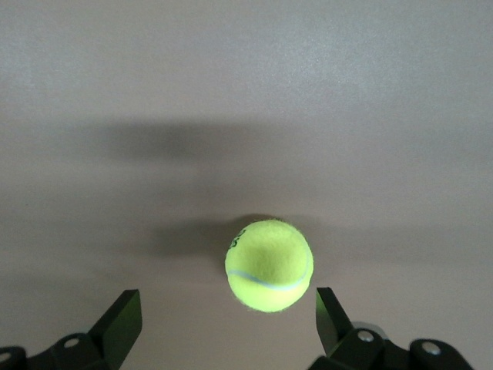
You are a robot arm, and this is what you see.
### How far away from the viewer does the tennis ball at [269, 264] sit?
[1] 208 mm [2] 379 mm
1

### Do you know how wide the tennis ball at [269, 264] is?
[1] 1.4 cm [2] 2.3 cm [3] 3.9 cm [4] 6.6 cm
4

